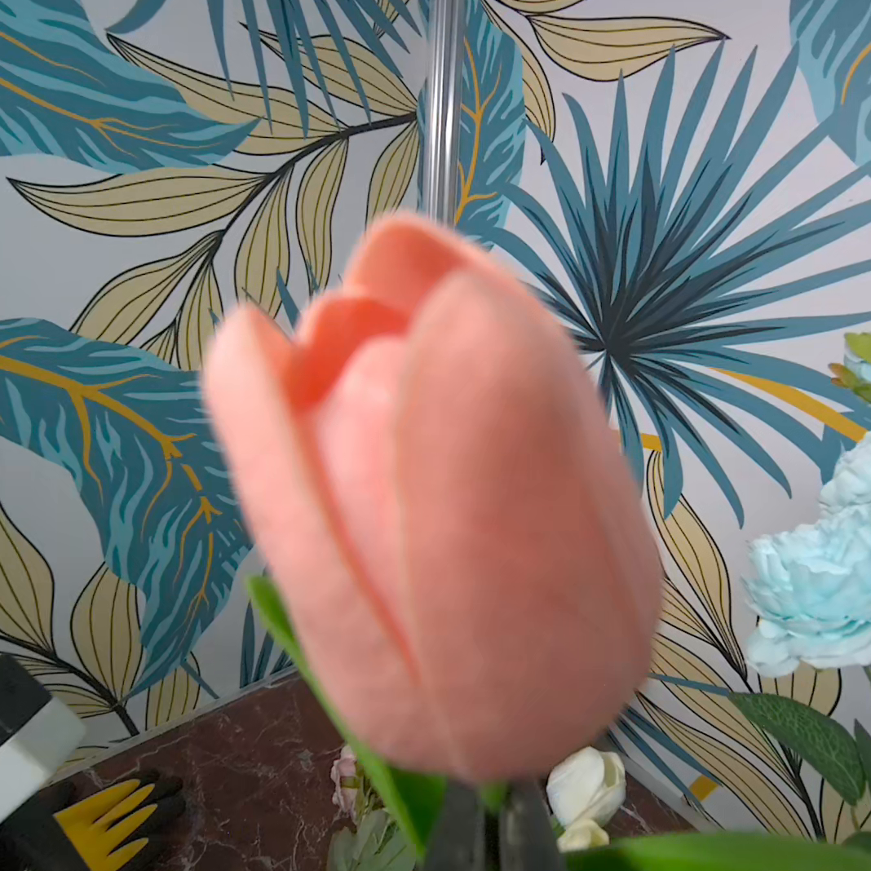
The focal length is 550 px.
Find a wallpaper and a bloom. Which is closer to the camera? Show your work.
Wallpaper: at (19, 174), depth ≈ 49.3 cm
Bloom: at (846, 572), depth ≈ 18.5 cm
Comparison: 18.5 < 49.3
Answer: bloom
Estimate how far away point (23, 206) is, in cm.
50.0
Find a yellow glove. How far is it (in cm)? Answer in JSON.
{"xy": [101, 824], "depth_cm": 54.0}
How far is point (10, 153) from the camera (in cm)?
48.3
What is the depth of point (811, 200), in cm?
48.4
